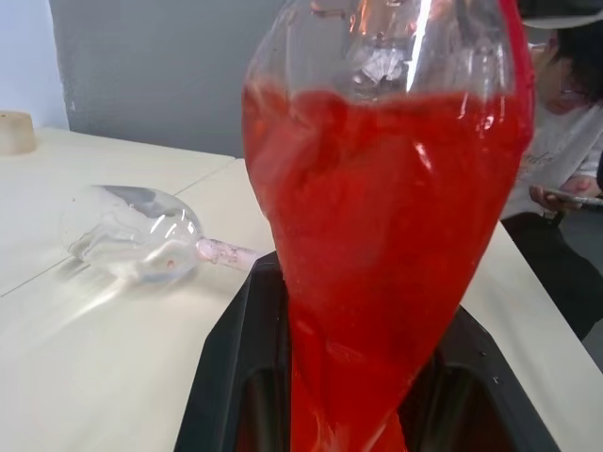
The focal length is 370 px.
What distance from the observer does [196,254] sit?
261mm

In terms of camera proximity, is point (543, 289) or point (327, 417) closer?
point (327, 417)

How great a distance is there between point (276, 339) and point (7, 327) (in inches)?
9.64

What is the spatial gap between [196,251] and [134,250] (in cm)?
4.4

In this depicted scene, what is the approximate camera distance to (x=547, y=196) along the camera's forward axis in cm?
94.6

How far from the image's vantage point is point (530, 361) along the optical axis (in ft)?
0.78

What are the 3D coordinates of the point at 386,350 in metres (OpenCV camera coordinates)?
(0.015, 0.021, 0.061)

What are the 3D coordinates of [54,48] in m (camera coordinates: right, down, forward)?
(-0.469, -0.346, 0.697)

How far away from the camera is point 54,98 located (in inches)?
28.22

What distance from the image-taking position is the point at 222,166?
0.57 m

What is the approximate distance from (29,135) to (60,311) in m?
0.45

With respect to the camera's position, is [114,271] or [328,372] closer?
[328,372]

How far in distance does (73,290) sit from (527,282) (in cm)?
38.0

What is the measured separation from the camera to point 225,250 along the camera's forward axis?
0.25m

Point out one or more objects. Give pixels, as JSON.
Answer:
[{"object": "seated person", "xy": [565, 140]}, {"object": "red drink", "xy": [378, 236]}, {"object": "wine glass", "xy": [133, 236]}]

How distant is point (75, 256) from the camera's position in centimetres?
27.4

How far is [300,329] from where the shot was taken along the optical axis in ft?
0.21

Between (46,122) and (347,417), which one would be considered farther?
(46,122)
